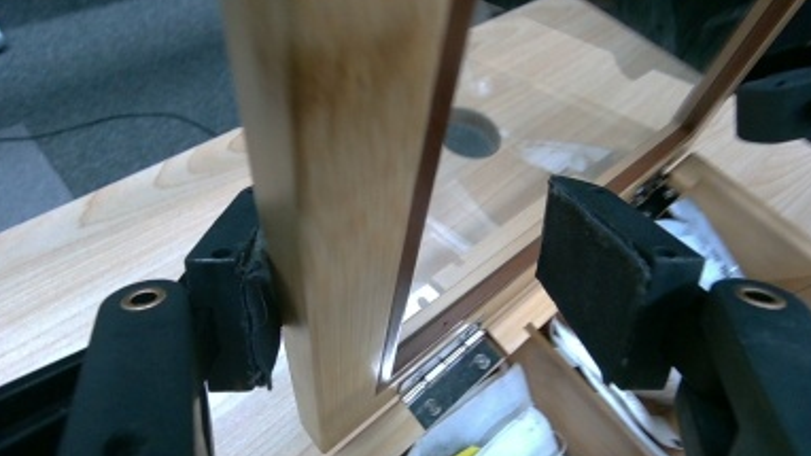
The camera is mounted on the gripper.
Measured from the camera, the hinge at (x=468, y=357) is 15.4 centimetres away.
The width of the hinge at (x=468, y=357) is 1.5 centimetres.
